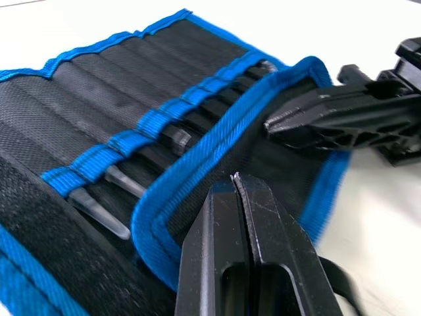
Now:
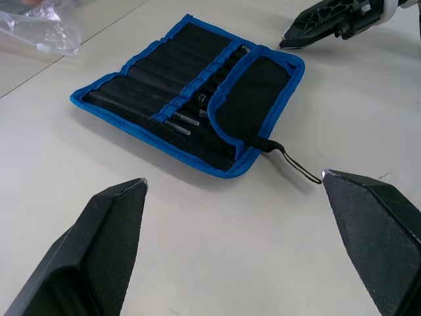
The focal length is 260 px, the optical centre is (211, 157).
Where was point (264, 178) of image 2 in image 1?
out of view
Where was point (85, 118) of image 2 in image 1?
out of view
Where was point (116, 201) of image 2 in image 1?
on the gripper
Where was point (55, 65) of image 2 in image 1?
out of view
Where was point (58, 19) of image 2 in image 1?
out of view
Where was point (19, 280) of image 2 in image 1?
out of view
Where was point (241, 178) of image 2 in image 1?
out of view
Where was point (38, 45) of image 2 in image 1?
out of view
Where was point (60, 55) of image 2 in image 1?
out of view
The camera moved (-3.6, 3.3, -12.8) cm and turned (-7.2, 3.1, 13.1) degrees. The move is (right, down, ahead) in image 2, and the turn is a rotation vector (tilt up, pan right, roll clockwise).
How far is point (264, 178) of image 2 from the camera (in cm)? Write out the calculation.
Match in image 1: out of view, so can't triangulate
Depth ≈ 21.3 cm
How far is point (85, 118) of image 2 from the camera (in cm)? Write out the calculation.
Match in image 1: out of view, so can't triangulate
Depth ≈ 23.2 cm
